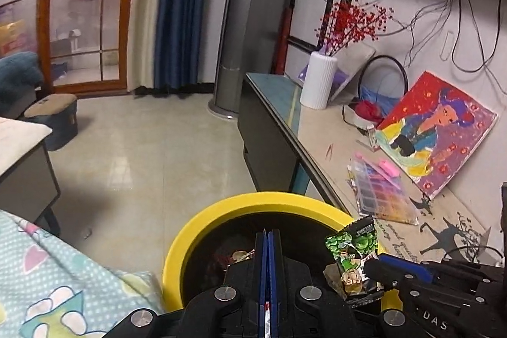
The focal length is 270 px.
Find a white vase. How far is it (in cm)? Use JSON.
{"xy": [323, 67], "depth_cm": 81.4}
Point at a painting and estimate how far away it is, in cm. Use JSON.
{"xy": [437, 125], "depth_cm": 60.6}
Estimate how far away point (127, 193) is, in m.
1.027
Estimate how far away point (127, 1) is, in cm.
147.6
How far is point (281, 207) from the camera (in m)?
0.366
